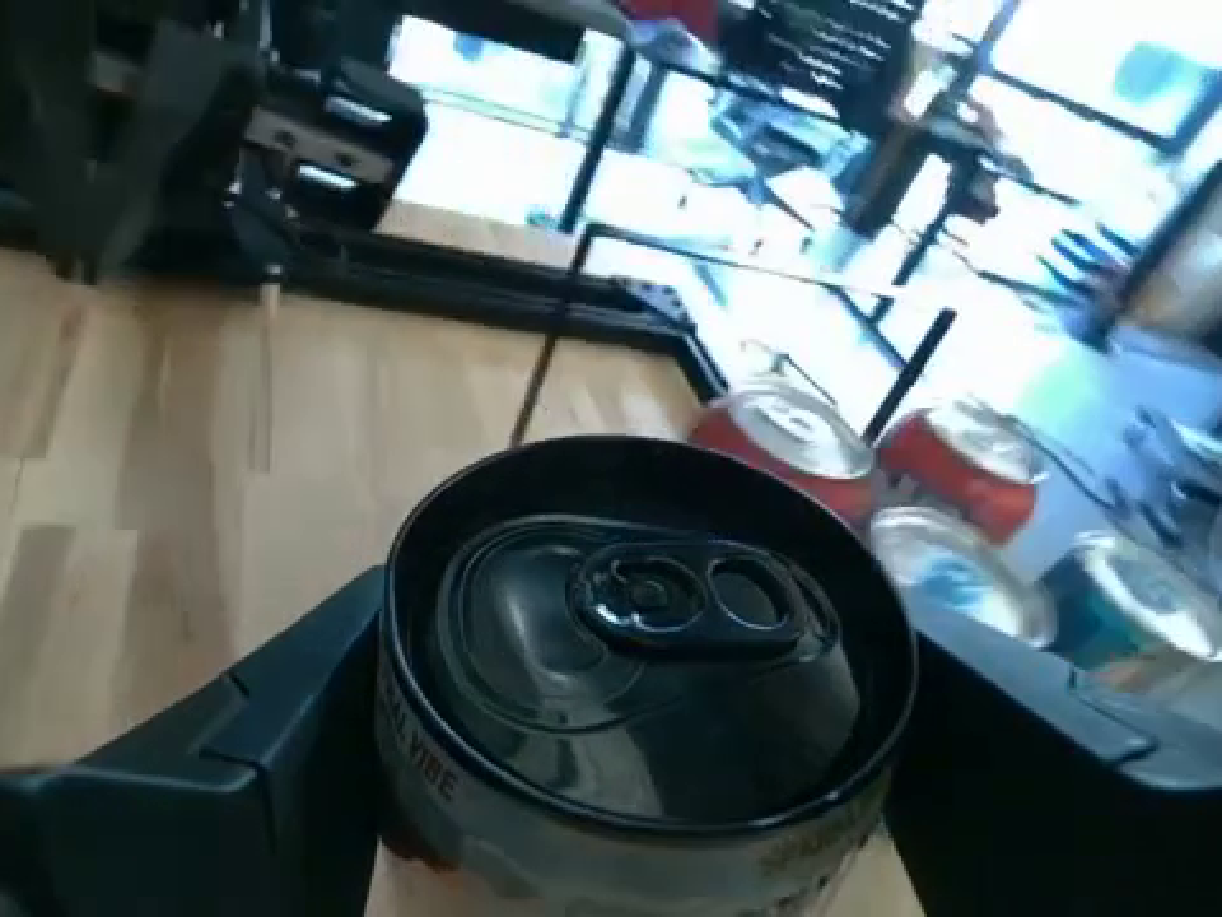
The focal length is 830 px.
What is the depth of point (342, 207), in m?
0.303
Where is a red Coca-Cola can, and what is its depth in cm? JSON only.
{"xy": [961, 462], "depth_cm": 31.8}
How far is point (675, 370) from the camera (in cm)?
65.5
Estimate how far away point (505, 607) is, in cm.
8.1
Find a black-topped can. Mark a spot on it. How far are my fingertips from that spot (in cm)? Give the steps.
Where the fingertips would meet: pixel (643, 607), depth ≈ 10.9 cm
Black-topped can: pixel (650, 663), depth ≈ 7.9 cm
Forward = object depth - fingertip depth = 7.9 - 10.9 = -3.0 cm
Right of the fingertips ≈ -0.2 cm
Down from the fingertips ≈ 0.0 cm
Distance = √(forward² + right² + down²) = √((-3.0)² + (-0.2)² + 0.0²) = 3.0 cm
